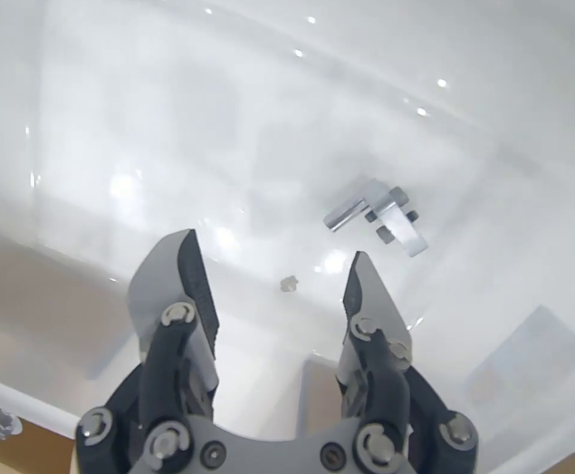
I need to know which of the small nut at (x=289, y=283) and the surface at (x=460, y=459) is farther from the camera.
the small nut at (x=289, y=283)
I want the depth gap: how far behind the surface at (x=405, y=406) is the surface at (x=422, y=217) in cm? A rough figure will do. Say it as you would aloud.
nine centimetres
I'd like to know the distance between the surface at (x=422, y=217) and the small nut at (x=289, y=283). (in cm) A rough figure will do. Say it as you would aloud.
eight centimetres
